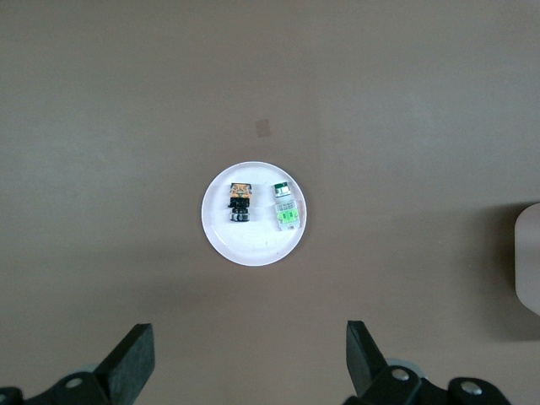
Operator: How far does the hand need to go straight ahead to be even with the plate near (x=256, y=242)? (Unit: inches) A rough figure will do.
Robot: Approx. 17 in.
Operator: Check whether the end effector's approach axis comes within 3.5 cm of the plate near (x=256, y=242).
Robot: no
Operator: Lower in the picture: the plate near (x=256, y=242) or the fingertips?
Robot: The fingertips.
